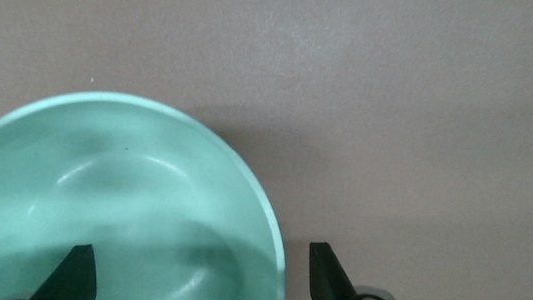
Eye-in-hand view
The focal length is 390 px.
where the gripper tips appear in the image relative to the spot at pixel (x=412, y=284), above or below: above
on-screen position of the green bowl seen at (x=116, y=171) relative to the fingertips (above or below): above
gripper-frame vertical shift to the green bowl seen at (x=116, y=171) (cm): 3.1 up
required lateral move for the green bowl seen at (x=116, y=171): left
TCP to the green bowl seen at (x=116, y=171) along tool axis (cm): 1.8
